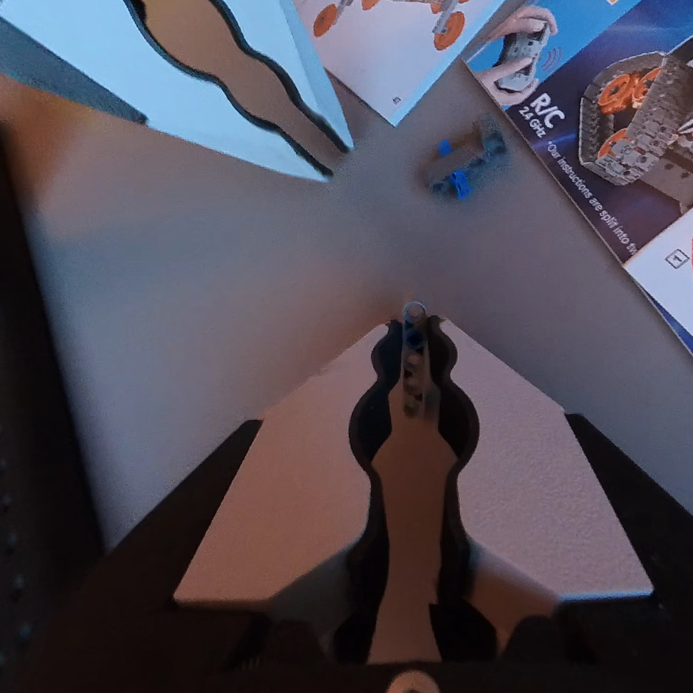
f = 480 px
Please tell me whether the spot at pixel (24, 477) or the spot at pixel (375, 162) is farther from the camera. the spot at pixel (24, 477)
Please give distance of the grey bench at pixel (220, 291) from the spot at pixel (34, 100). approximately 32 centimeters
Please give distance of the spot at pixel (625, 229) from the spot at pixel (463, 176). approximately 6 centimeters
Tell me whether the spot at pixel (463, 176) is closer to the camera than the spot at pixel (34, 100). yes
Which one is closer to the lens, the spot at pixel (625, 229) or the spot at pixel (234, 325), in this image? the spot at pixel (625, 229)
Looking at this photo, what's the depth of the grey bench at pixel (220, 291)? approximately 24 centimeters
